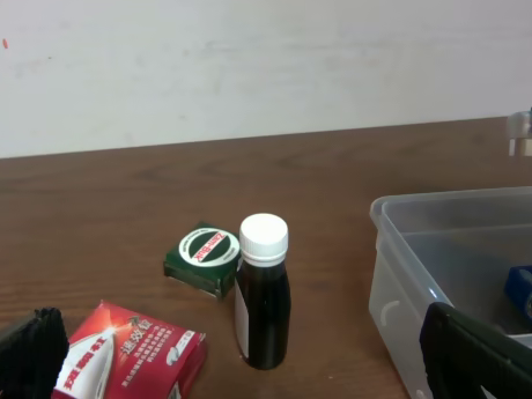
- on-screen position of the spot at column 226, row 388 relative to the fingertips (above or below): below
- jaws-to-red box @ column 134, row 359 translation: 6.3 cm to the left, then 13.0 cm down, then 9.7 cm forward
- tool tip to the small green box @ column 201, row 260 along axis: 20.3 cm
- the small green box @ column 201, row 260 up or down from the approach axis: down
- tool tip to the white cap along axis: 12.1 cm
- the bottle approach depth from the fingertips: 11.4 cm
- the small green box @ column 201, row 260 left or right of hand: left
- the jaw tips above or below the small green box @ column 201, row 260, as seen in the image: below
